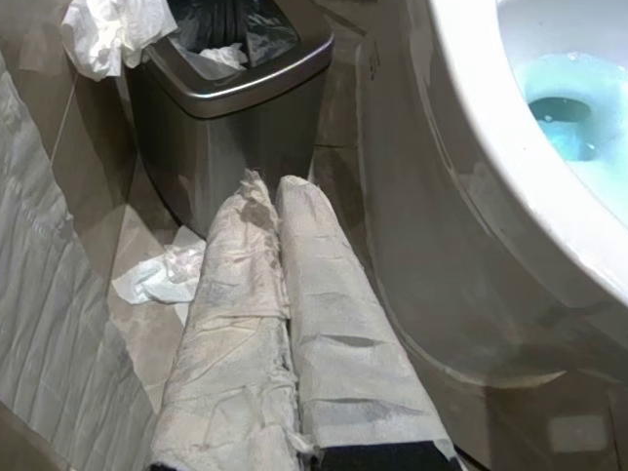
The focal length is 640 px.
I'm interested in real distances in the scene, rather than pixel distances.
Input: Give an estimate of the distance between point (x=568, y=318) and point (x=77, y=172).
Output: roughly 18.5 inches
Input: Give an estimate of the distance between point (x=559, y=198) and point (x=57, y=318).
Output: roughly 12.0 inches
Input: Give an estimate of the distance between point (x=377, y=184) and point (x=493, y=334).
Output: roughly 9.6 inches
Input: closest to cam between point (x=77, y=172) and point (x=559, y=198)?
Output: point (x=559, y=198)
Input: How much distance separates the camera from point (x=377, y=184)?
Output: roughly 33.0 inches
